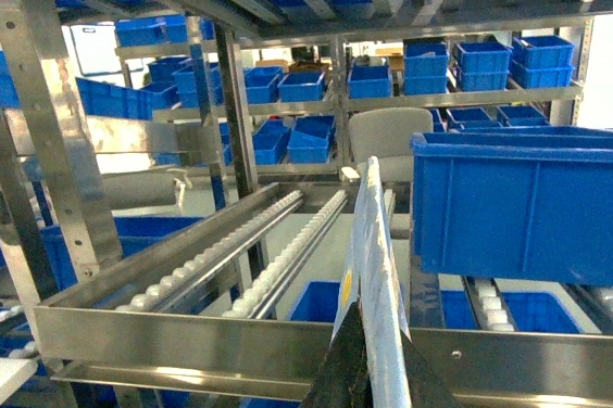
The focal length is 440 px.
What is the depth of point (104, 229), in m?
0.658
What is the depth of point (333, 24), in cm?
116.3
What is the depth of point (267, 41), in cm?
119.4
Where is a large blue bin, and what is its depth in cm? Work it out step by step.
Position in the image: (535, 206)
Endpoints: (535, 279), (543, 147)
Span in pixels = sqrt((543 - 535)**2 + (279 - 147)**2) = 132 px
Actual span ~ 17.3 cm
Depth = focal length * actual span / span in pixels = 440 * 17.3 / 132 = 57.7 cm
